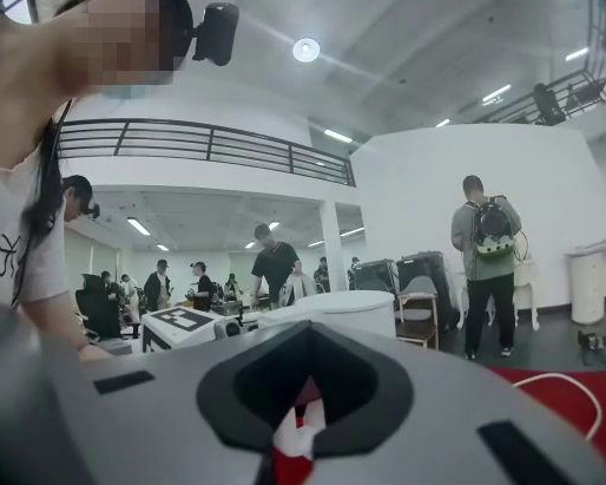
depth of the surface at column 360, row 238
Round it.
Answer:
I'd say 4.6 m.
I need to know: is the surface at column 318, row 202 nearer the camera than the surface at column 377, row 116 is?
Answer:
Yep.
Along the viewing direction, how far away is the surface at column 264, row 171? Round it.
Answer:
The camera is 2.8 m from the surface at column 264, row 171.
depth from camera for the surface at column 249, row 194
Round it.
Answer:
I'd estimate 2.7 m.
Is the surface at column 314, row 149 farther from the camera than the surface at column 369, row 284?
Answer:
Yep.
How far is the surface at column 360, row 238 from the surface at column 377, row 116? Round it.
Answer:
It comes to 3.7 m.
